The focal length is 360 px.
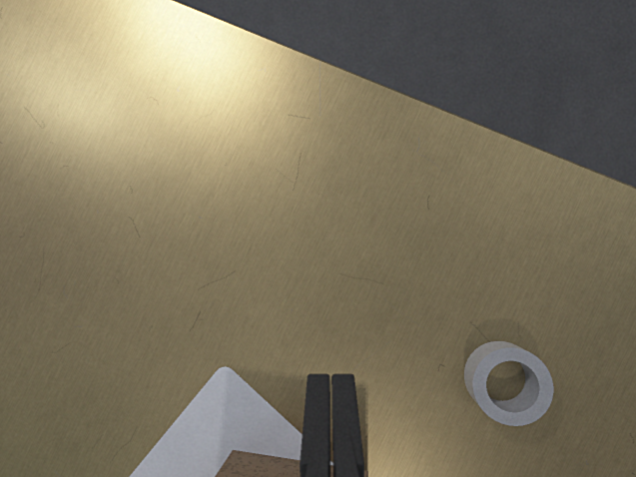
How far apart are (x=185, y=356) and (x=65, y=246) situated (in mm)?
133

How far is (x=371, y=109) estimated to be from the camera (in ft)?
0.876

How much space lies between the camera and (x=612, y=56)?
107.8 centimetres

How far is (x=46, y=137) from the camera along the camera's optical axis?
0.971 feet

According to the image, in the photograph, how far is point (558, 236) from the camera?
247 mm

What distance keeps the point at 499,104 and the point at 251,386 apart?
45.91 inches

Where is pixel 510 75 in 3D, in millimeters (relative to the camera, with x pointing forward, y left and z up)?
(1108, -597, 506)

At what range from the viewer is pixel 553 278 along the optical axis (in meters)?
0.245

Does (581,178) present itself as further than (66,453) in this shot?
No

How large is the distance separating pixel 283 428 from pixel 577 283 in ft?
0.752

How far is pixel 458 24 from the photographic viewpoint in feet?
3.728

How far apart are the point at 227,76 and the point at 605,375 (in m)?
0.345

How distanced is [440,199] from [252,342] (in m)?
0.174

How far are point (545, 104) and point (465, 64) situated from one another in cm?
27.0

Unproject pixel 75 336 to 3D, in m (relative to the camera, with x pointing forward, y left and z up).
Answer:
(0.282, 0.192, -0.078)

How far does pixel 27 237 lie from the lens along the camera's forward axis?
292 mm

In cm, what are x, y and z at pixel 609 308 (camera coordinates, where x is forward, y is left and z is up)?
(24.0, -19.6, -4.7)

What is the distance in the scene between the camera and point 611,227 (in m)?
0.243

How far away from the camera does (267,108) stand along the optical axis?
276 millimetres
